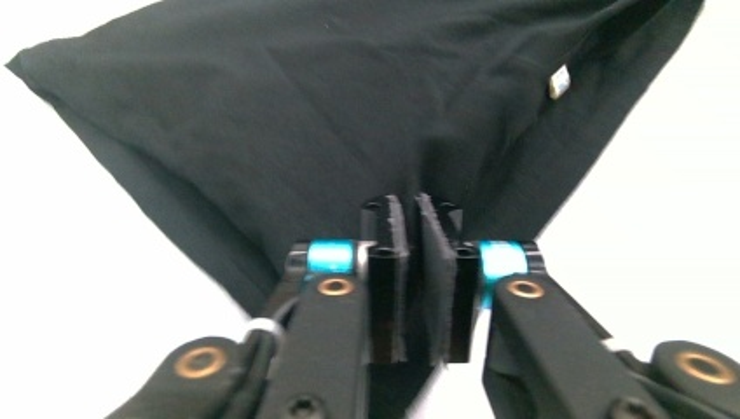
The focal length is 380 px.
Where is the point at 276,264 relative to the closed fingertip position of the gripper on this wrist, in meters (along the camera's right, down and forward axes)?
(-0.039, 0.011, 0.006)

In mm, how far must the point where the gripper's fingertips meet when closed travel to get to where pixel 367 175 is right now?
51

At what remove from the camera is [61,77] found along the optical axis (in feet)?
0.543

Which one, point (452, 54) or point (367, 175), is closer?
point (367, 175)

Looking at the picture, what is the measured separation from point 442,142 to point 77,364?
149 millimetres

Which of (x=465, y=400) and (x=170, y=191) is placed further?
(x=170, y=191)

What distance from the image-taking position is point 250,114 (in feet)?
0.543

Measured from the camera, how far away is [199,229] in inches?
4.81

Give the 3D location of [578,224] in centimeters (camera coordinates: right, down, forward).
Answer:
(8.4, 0.6, 15.0)

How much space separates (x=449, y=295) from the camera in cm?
8.0

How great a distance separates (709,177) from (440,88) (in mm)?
134

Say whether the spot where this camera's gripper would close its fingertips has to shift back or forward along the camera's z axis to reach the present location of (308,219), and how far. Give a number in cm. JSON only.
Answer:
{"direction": "forward", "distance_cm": 2.4}

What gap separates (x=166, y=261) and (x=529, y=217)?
136 mm

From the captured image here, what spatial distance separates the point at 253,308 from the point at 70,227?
3.23 inches

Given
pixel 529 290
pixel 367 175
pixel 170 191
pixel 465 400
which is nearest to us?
pixel 529 290

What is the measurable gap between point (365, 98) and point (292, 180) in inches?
2.27

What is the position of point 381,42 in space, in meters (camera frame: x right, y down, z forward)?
(0.007, -0.085, 0.195)

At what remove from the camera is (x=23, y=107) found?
0.164m

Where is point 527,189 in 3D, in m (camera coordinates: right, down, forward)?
(0.069, -0.008, 0.163)

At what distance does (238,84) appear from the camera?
0.172m

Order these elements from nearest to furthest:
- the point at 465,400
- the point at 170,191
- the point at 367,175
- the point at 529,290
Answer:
1. the point at 529,290
2. the point at 465,400
3. the point at 170,191
4. the point at 367,175

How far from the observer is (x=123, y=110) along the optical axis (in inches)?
6.27

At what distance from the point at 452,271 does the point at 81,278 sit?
4.64 inches

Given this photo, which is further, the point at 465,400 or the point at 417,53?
the point at 417,53

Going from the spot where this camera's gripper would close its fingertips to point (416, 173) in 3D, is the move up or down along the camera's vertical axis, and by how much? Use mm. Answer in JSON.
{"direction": "up", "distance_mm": 21}

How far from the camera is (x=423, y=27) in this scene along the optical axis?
20.3 centimetres

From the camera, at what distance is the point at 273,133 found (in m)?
0.162
